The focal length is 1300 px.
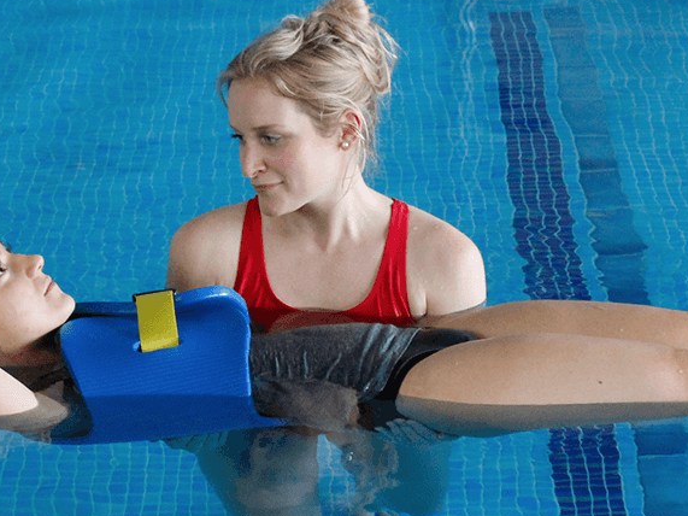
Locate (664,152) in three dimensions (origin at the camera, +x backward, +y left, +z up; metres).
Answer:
(-4.43, -1.10, 0.36)

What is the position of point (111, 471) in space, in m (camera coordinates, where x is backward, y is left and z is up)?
(-3.18, 0.56, -0.52)

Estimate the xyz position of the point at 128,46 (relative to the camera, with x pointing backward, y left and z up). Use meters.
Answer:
(-5.24, 0.86, 0.85)

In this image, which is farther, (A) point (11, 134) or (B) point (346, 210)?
(A) point (11, 134)

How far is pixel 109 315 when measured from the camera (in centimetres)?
258

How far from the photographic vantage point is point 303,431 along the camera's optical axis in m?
2.64

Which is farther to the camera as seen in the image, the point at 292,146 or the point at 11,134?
the point at 11,134

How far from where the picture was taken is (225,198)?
14.3ft

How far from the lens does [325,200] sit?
261cm

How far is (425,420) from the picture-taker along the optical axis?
2551 mm

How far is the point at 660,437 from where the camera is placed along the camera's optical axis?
312 cm

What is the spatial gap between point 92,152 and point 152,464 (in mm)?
1710

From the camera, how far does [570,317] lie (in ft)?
8.85

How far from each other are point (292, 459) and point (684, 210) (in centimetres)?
195

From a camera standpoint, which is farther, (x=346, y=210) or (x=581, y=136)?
(x=581, y=136)

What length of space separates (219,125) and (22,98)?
30.9 inches

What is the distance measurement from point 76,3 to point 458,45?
1.67 meters

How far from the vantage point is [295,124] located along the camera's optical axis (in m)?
2.42

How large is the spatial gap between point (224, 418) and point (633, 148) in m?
2.37

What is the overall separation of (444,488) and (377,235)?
0.69 m

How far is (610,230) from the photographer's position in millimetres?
4060
